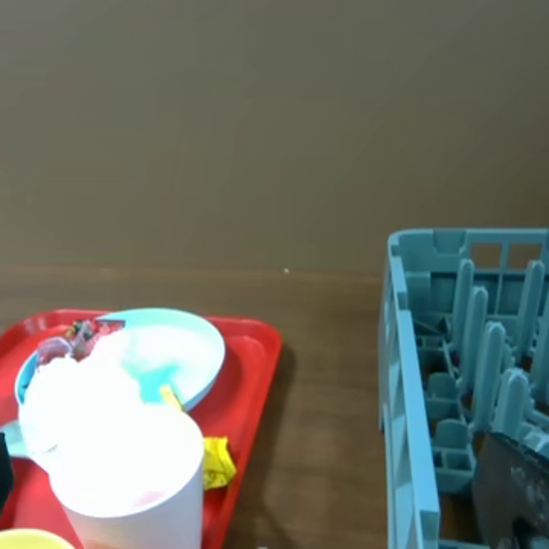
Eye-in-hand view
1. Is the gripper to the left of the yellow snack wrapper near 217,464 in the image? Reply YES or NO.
NO
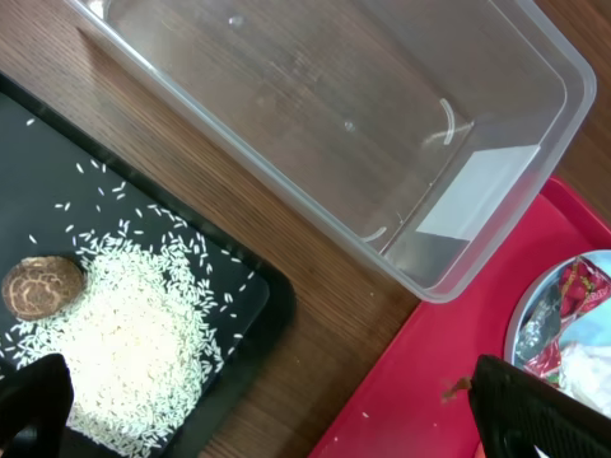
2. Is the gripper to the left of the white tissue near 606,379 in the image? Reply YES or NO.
YES
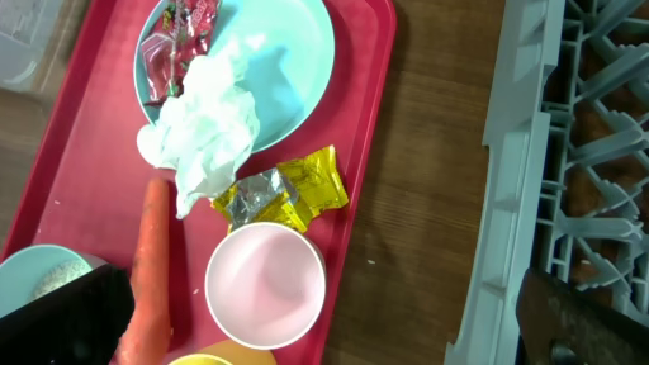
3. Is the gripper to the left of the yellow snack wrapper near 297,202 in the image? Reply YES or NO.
NO
